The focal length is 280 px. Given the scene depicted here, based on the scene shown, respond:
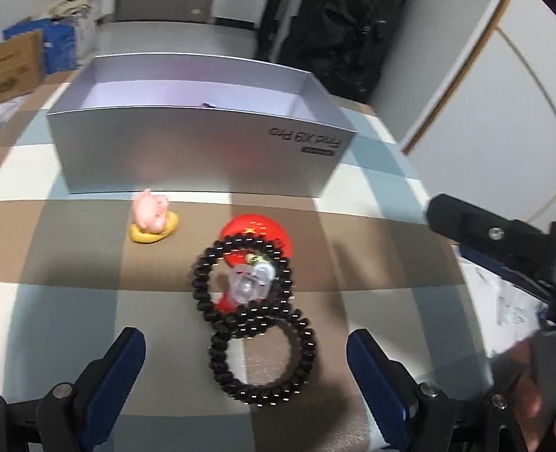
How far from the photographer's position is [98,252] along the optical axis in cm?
12.9

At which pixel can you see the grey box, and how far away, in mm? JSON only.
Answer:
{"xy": [200, 151], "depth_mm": 151}

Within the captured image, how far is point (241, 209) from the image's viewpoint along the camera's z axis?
0.178m

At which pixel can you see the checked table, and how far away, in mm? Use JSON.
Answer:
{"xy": [19, 313], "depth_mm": 91}

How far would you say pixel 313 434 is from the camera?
106 mm

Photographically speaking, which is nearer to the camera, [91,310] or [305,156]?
[91,310]

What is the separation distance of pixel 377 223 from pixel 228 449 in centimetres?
18.6

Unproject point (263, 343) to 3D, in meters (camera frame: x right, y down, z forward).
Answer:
(-0.006, 0.058, 0.129)

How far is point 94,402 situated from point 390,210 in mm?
240

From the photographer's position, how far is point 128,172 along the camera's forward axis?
0.147 metres

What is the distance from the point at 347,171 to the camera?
0.245 m

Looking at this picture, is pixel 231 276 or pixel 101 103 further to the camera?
pixel 101 103

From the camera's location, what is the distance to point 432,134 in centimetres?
43.2

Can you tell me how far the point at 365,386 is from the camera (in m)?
0.085

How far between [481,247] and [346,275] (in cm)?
9.3

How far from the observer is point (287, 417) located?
0.109 m

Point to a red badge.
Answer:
(261,232)

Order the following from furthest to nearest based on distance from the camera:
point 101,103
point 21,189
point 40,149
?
1. point 101,103
2. point 40,149
3. point 21,189

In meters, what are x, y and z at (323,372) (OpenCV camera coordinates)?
(0.026, 0.074, 0.129)

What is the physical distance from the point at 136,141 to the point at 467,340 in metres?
0.270
